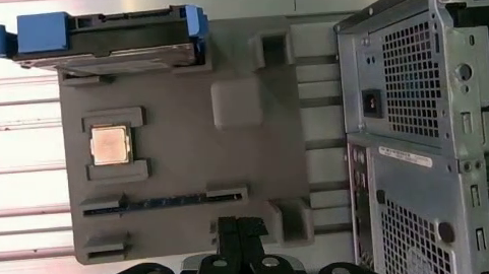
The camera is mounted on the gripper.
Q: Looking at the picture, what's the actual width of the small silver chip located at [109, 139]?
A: 3.5 cm.
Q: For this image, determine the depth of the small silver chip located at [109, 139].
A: 35.3 cm.
